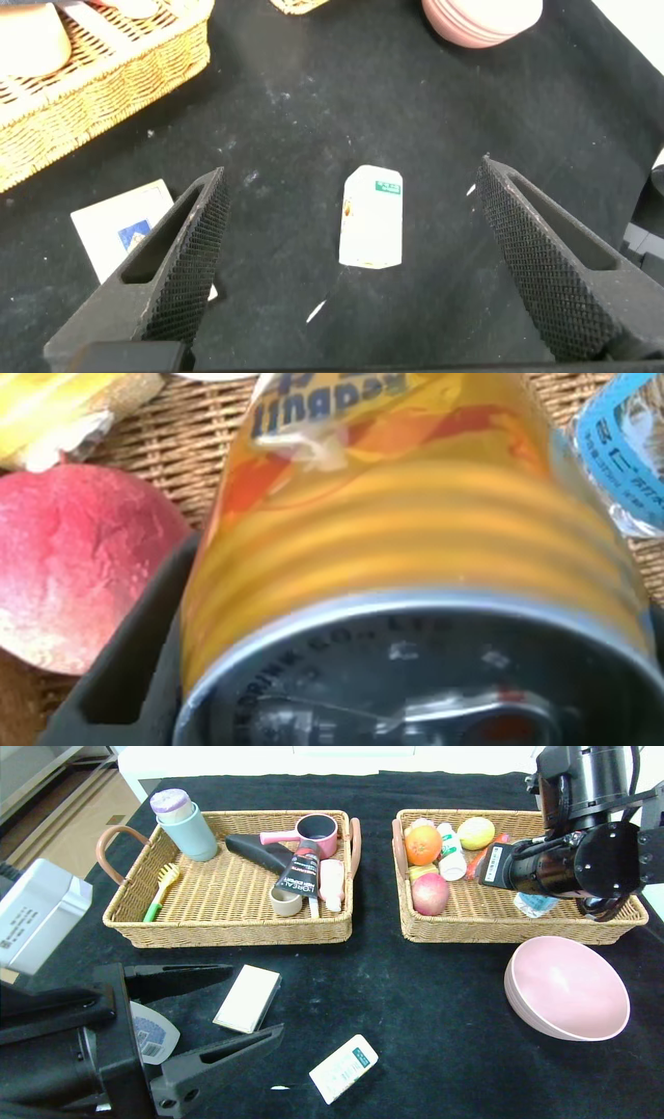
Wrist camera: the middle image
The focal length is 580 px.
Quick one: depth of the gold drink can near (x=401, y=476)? About 7.4 centimeters.
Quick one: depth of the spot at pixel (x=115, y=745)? About 7.7 centimeters.
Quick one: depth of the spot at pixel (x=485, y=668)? About 7.1 centimeters.
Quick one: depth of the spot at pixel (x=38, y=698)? About 21.7 centimeters.
